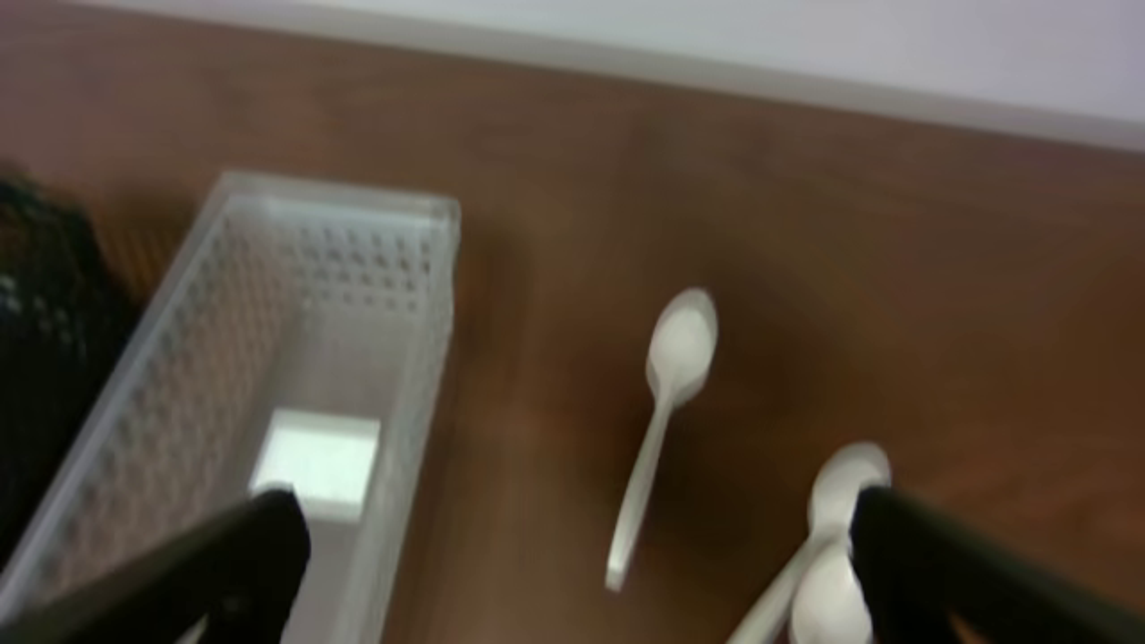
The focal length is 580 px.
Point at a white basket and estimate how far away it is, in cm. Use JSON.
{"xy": [296, 322], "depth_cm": 34.9}
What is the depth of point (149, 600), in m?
0.062
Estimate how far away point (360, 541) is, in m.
0.293
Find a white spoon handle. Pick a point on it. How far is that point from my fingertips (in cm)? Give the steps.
Where the fingertips would meet: at (565, 532), depth ≈ 9.5 cm
White spoon handle: at (637, 492), depth ≈ 31.5 cm
Ahead = object depth − fingertip depth = 31.5 − 9.5 = 22.0 cm
Right of the fingertips ≈ 3.9 cm
Down from the fingertips ≈ 5.9 cm
Distance = √(ahead² + right² + down²) = √(22.0² + 3.9² + 5.9²) = 23.1 cm
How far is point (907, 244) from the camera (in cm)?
41.3
